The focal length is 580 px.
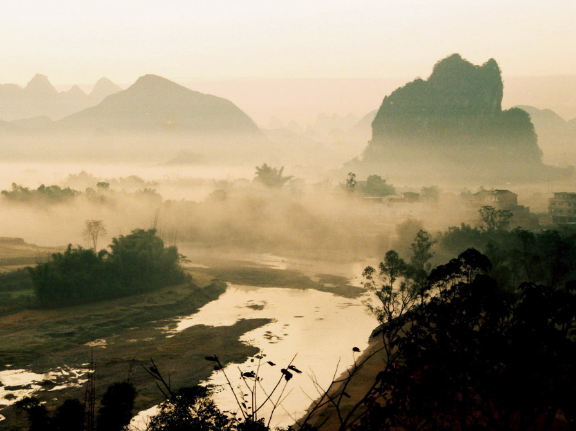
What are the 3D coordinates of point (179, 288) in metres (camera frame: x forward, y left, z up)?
(77.43, 14.57, -9.89)

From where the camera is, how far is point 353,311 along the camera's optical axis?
70.4 metres

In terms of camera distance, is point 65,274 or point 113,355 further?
point 65,274

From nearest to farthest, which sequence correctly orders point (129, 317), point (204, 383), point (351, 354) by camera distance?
point (204, 383), point (351, 354), point (129, 317)

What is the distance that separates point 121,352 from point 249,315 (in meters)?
18.5

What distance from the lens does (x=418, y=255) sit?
5772cm

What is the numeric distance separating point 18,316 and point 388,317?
41.8m

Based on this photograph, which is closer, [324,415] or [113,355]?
[324,415]

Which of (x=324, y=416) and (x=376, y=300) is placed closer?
(x=324, y=416)

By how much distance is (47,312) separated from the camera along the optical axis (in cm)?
6524

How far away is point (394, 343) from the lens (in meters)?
16.4

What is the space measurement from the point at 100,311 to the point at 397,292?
118 feet

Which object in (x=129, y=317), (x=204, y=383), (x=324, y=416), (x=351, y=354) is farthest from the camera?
(x=129, y=317)

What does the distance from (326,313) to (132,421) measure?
35.1 m

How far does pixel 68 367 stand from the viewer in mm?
48780

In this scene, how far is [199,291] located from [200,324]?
1350 centimetres

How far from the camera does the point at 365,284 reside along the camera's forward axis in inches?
1827

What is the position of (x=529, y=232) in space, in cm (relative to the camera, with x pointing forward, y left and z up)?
(5424, -2271, -158)

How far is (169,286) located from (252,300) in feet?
39.1

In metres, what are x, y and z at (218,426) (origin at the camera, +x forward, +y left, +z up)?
(17.44, 2.11, -6.43)

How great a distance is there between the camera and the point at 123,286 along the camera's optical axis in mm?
74206

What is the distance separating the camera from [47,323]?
6078 centimetres

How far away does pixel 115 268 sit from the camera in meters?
74.6
